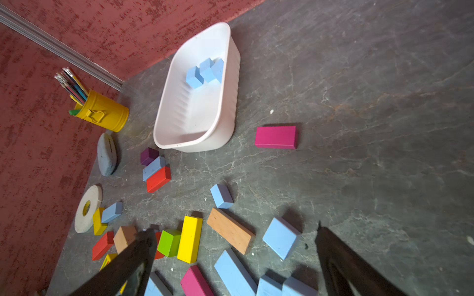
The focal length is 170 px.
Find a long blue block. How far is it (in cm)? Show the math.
Position in the image: (221, 194)
Endpoints: (217, 184), (226, 208)
Size in the image = √((226 - 217)² + (208 - 184)²) = 26 px
True size ≈ 3.7 cm
Distance from the camera = focal length · true size / size in the image = 170 · 3.7 / 26 = 24.2 cm
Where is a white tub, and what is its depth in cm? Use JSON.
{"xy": [195, 123], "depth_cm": 37.2}
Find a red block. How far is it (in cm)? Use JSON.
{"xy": [104, 244], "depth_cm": 38.3}
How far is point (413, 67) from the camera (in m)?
0.198
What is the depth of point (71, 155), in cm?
61.1
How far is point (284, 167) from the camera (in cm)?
24.1
